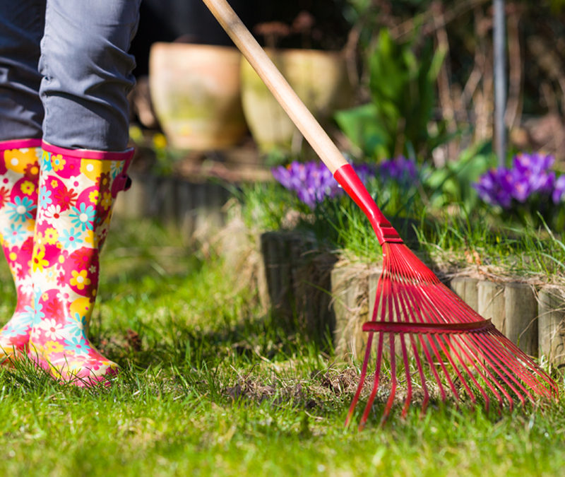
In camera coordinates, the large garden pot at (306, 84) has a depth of 11 ft.
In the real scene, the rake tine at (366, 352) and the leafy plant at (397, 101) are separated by 5 ft, point to point.
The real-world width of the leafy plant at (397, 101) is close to 1 ft.
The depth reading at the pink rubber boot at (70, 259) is 6 ft.
